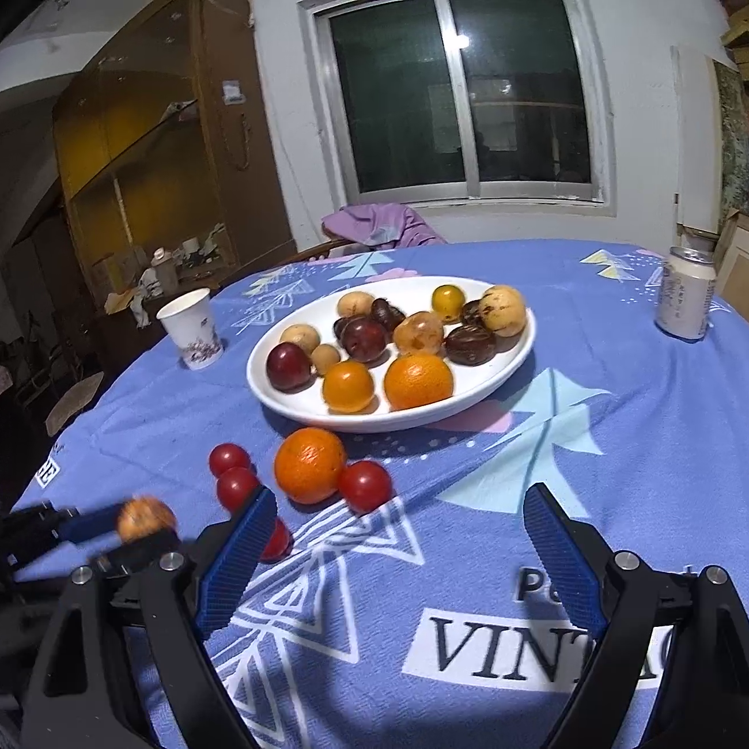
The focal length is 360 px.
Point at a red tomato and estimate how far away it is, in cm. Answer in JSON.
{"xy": [365, 484], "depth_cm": 18.7}
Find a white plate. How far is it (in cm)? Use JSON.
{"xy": [410, 295], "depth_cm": 39.8}
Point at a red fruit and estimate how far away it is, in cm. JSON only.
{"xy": [237, 482], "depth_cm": 19.5}
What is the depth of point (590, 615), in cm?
6.2
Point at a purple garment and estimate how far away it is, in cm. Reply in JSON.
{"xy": [378, 224], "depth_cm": 109.3}
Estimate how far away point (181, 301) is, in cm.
38.3
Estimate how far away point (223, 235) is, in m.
1.162
